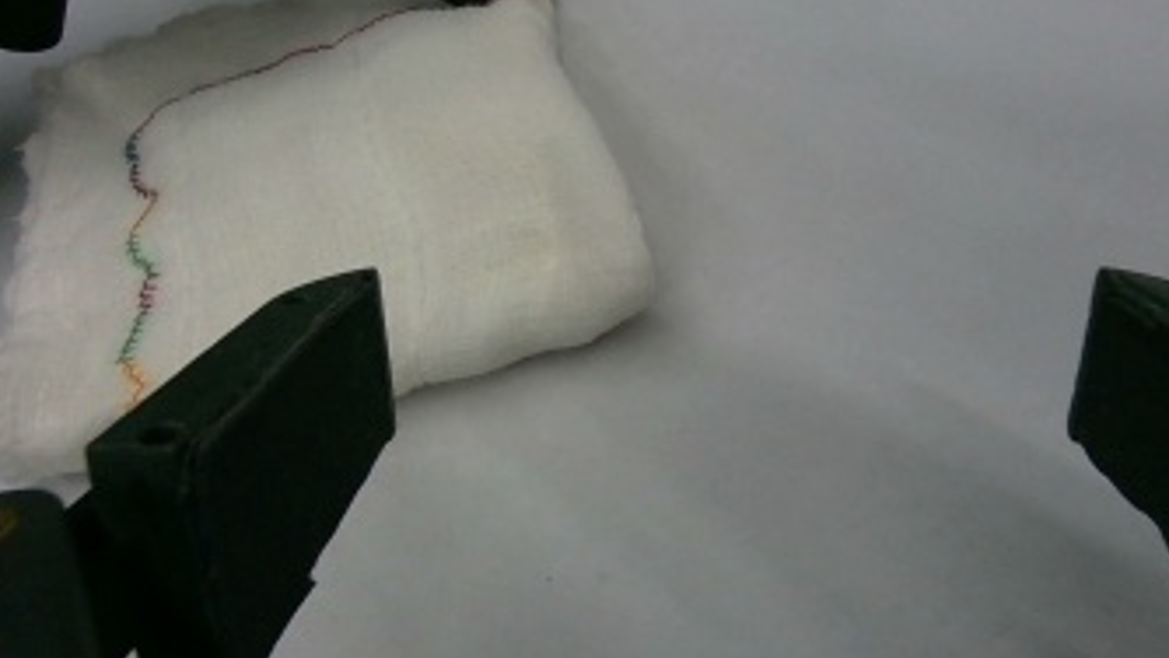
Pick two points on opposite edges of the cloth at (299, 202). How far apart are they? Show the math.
True span ~ 13.9 cm
Edge pixels: (14, 271), (596, 131)
Apparent span = sqrt((596 - 14)**2 + (271 - 131)**2) = 599 px
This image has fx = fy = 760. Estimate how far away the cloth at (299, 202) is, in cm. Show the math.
Distance from the camera = focal length * true span / apparent span = 760 * 13.9 / 599 = 17.6 cm
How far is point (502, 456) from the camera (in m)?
0.139
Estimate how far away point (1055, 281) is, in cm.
13.4
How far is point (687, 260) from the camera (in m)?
0.154
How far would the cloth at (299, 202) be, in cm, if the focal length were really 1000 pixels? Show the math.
Distance from the camera = focal length * true span / apparent span = 1000 * 13.9 / 599 = 23.2 cm
